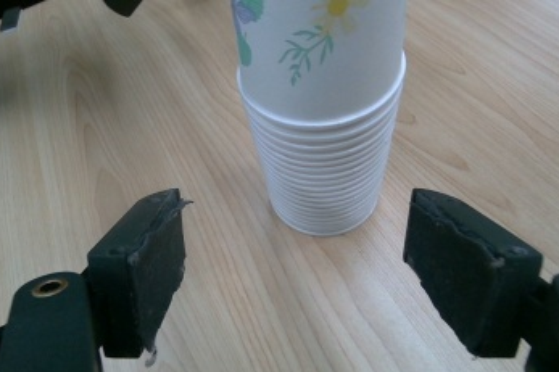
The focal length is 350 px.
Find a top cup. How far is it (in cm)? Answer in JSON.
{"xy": [321, 45], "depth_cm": 11.2}
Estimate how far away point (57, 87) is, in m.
0.345
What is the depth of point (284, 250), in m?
0.219
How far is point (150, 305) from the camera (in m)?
0.075
